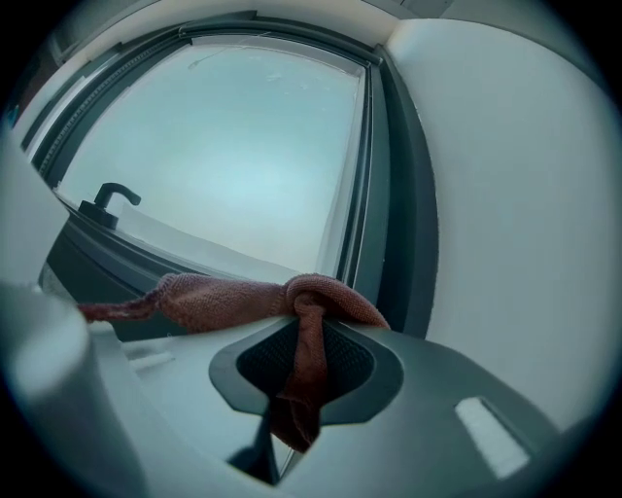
Where along the depth axis is the reddish-brown cloth at (291, 302), counting from the camera? No need to be exact.
~10 centimetres
Say which is more distant from the camera: the surface at (420, 128) or the surface at (305, 110).
the surface at (305, 110)
is the surface at (419, 275) nearer to camera compared to the surface at (196, 232)
yes
Say how much deeper the surface at (310, 243) sits than the surface at (378, 214). No need to be exact.
~7 centimetres
Say the depth of the surface at (323, 328). No need to be exact.
~9 centimetres
